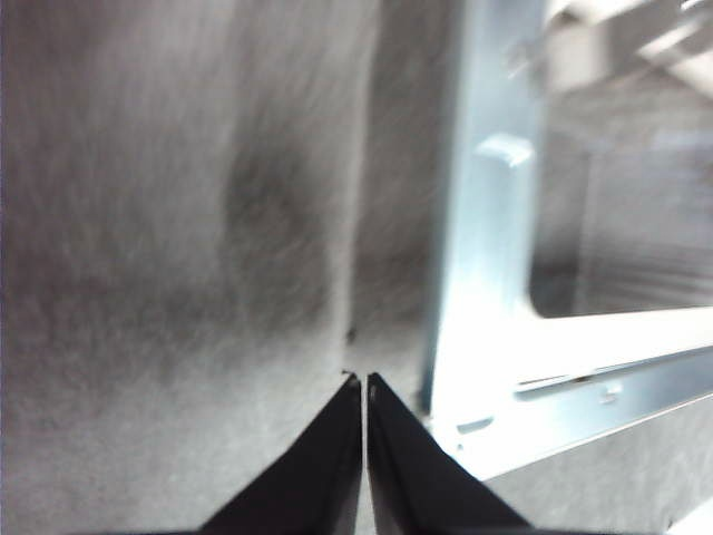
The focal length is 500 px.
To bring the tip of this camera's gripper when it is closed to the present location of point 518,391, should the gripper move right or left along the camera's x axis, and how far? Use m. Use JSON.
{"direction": "right", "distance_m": 0.043}

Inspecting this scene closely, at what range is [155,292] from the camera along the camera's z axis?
123 millimetres

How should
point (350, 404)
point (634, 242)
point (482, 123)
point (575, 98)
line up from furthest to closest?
point (634, 242) → point (575, 98) → point (482, 123) → point (350, 404)

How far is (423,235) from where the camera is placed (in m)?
0.172

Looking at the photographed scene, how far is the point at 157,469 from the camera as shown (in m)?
0.129

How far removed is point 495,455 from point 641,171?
0.186 metres

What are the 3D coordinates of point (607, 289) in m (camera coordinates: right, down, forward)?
(0.119, 0.010, 0.249)

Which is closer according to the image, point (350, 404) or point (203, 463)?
point (350, 404)

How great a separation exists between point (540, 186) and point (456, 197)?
10.2 centimetres

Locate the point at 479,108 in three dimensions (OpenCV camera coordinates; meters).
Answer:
(0.027, -0.038, 0.121)

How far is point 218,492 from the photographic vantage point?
0.460 feet

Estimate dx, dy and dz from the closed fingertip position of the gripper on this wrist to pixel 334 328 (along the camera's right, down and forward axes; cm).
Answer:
(-1.0, -1.1, 3.3)

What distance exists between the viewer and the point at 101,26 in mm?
110

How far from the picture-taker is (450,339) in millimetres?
123

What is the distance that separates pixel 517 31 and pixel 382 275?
79 millimetres

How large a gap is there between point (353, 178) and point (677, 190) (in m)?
0.222

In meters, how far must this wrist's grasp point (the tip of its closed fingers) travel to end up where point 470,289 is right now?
0.035

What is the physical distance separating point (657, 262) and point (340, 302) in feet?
0.682

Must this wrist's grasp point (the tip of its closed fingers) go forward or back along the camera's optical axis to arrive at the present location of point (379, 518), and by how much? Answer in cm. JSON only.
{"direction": "back", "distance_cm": 2.9}

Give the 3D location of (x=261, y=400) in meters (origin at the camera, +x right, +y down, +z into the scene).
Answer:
(-0.029, 0.038, 0.144)

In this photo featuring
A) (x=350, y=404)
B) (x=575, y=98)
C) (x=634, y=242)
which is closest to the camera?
(x=350, y=404)

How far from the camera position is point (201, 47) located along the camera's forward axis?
0.403 feet

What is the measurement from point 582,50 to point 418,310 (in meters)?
0.134

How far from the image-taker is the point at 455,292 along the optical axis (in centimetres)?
12.2

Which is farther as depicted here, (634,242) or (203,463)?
(634,242)

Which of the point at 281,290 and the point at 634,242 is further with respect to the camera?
the point at 634,242

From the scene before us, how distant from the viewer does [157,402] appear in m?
0.127
